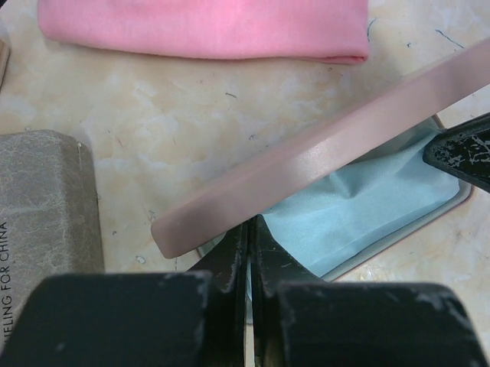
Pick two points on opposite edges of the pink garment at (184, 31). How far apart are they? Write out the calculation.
True span ≈ 19.4 cm
Edges: (42, 31), (365, 31)
Span in the image = 365 - 42 = 323 px
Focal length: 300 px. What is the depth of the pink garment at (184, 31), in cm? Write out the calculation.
Depth = focal length × true span / span in the image = 300 × 19.4 / 323 = 18.0 cm
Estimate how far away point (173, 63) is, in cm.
19.2
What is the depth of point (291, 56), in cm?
18.1
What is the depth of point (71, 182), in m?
0.155
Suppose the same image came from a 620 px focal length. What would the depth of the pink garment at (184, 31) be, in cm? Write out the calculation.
Depth = focal length × true span / span in the image = 620 × 19.4 / 323 = 37.2 cm
